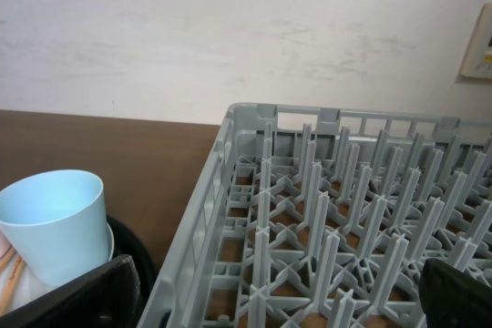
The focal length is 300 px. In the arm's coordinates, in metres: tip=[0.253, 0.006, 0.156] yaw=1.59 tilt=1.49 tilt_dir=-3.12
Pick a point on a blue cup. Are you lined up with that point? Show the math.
Blue cup: at (53, 228)
Spot straight below the gripper: below the picture
Gap right in the picture ≈ -0.158 m
Gap up in the picture ≈ 0.094 m
Picture right, in the arm's axes = (cos(yaw), sin(yaw)) = (cos(1.59), sin(1.59)) = (-0.019, 1.000)
Picture up, in the arm's axes = (-sin(yaw), cos(yaw)) = (-1.000, -0.019)
Move = gap right * picture right + gap up * picture up = -0.158 * (-0.019, 1.000) + 0.094 * (-1.000, -0.019) = (-0.091, -0.160) m
New position = tip + move = (0.253, 0.006) + (-0.091, -0.160) = (0.162, -0.154) m
Distance to move = sqrt((-0.091)^2 + (-0.160)^2) = 0.184 m
Lined up (within 0.02 m)? 0.184 >= 0.02, so no
